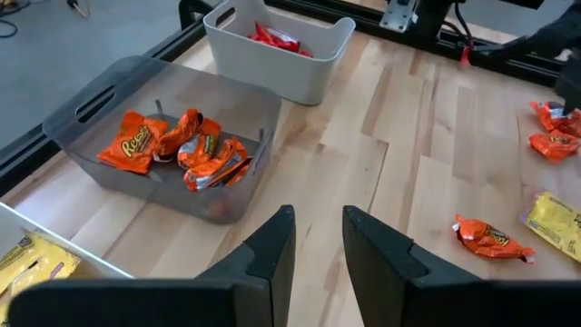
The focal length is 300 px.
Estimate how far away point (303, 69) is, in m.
0.381
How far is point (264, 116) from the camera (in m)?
0.342
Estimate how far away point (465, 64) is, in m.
0.537
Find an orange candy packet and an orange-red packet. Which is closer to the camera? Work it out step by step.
Orange candy packet: at (556, 144), depth: about 39.9 cm
Orange-red packet: at (180, 134), depth: about 33.3 cm
Comparison: 33.3 < 39.9
Closer: orange-red packet
